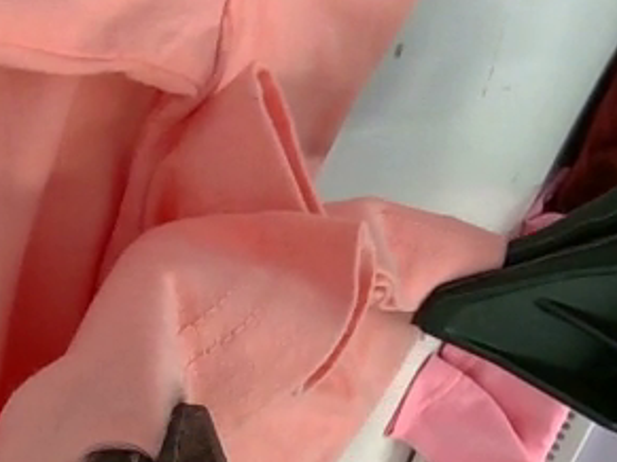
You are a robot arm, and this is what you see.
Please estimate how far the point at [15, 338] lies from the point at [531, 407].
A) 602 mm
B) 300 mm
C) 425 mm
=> C) 425 mm
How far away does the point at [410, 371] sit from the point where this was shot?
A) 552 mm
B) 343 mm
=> A) 552 mm
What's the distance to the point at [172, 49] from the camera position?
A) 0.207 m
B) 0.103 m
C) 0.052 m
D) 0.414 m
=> A) 0.207 m
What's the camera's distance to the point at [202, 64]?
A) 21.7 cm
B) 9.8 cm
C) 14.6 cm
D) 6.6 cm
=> A) 21.7 cm
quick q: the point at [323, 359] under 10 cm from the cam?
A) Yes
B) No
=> B) No
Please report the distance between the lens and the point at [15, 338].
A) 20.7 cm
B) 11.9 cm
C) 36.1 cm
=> A) 20.7 cm
